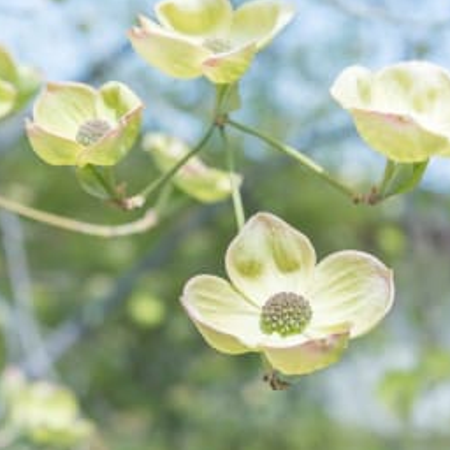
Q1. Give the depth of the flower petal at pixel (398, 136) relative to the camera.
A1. 56.7 centimeters

